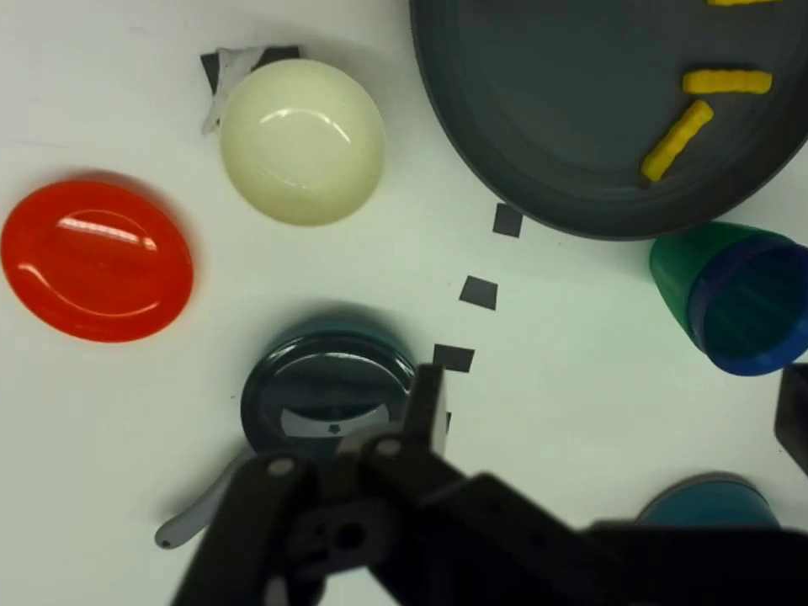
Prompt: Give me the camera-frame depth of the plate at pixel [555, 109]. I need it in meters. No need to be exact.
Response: 0.36 m

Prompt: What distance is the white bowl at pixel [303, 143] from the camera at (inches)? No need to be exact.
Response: 13 in

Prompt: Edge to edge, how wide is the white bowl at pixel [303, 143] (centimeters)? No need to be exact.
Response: 8 cm

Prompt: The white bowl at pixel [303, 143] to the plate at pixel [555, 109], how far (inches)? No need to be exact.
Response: 6 in

